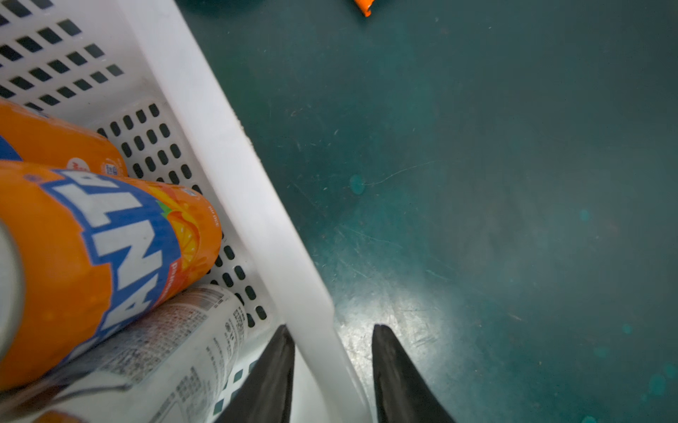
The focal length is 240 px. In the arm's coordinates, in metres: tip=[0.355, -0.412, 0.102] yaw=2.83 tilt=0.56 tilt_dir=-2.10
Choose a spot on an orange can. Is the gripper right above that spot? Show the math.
Orange can: at (91, 256)
Going straight down, the gripper lands at: (335, 338)
Gap right in the image ~ -0.083 m
Gap up in the image ~ 0.033 m
Image right, in the arm's axes = (cos(yaw), sin(yaw)) = (cos(2.83), sin(2.83)) = (-0.952, 0.307)
Image up, in the arm's axes = (-sin(yaw), cos(yaw)) = (-0.307, -0.952)
Move = gap right * image right + gap up * image up = -0.083 * (-0.952, 0.307) + 0.033 * (-0.307, -0.952) = (0.069, -0.057) m
Goal = tip + move = (0.355, -0.412) + (0.069, -0.057) = (0.424, -0.469) m
Length of the move = sqrt(0.069**2 + (-0.057)**2) = 0.089 m
Lined up (within 0.02 m)? 0.089 >= 0.02, so no
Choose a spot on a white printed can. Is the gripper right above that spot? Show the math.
White printed can: at (165, 348)
Going straight down, the gripper lands at: (335, 338)
Gap right in the image ~ -0.071 m
Gap up in the image ~ -0.007 m
Image right, in the arm's axes = (cos(yaw), sin(yaw)) = (cos(2.83), sin(2.83)) = (-0.952, 0.307)
Image up, in the arm's axes = (-sin(yaw), cos(yaw)) = (-0.307, -0.952)
Move = gap right * image right + gap up * image up = -0.071 * (-0.952, 0.307) + (-0.007) * (-0.307, -0.952) = (0.070, -0.015) m
Goal = tip + move = (0.355, -0.412) + (0.070, -0.015) = (0.425, -0.427) m
Length of the move = sqrt(0.070**2 + (-0.015)**2) = 0.072 m
Lined up (within 0.02 m)? 0.072 >= 0.02, so no
